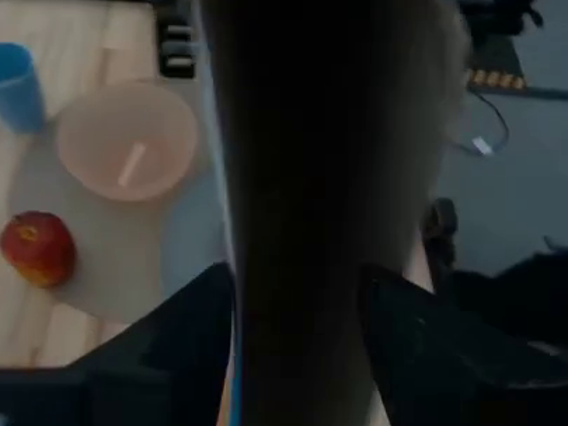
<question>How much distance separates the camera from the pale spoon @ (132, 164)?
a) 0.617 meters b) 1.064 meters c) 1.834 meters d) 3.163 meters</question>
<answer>a) 0.617 meters</answer>
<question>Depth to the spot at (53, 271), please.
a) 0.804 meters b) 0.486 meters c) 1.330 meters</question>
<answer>b) 0.486 meters</answer>
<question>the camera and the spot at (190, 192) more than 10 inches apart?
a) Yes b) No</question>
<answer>a) Yes</answer>
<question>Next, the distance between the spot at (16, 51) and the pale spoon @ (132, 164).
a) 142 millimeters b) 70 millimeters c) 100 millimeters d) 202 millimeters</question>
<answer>d) 202 millimeters</answer>
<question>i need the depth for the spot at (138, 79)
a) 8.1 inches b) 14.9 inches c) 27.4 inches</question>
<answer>c) 27.4 inches</answer>
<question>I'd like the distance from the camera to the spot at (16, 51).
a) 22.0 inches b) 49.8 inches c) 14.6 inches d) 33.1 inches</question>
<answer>a) 22.0 inches</answer>
